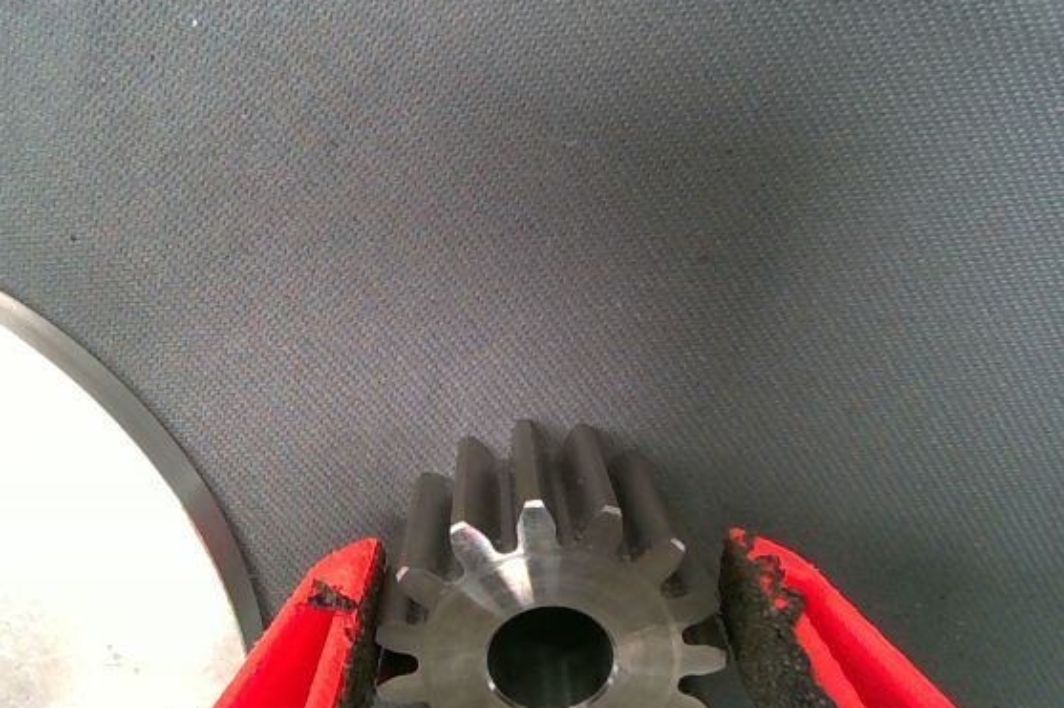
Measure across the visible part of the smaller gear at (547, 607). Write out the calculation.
Real size ≈ 3.9 cm
Endpoints: (396, 563), (724, 660)
Size in pixels = √((724 − 396)² + (660 − 563)²) = 342 px
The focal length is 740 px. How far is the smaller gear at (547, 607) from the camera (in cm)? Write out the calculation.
Distance = focal length × real size ÷ size in pixels = 740 × 3.9 ÷ 342 = 8.4 cm
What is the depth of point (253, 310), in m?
0.099
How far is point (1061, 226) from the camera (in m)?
0.097
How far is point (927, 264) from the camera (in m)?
0.098
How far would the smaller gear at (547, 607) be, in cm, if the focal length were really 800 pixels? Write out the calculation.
Distance = focal length × real size ÷ size in pixels = 800 × 3.9 ÷ 342 = 9.1 cm
